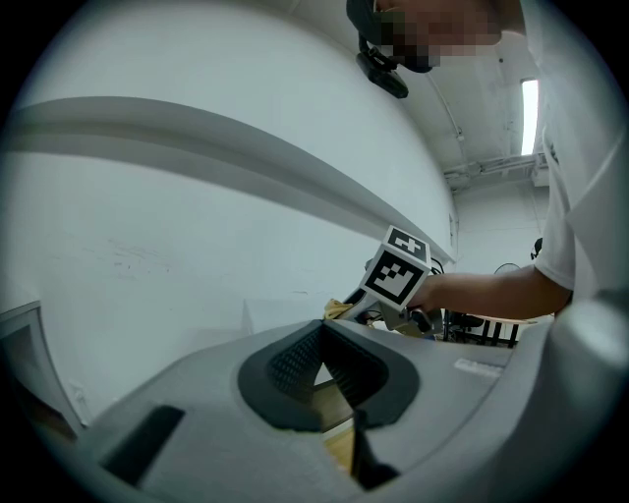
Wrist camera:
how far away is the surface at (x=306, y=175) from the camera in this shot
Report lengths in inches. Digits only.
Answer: 24
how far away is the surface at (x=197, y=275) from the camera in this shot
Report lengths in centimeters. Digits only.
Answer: 41
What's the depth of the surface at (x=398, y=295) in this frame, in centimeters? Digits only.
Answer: 16
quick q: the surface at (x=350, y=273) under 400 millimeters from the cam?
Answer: no
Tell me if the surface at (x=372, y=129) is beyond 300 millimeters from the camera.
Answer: yes
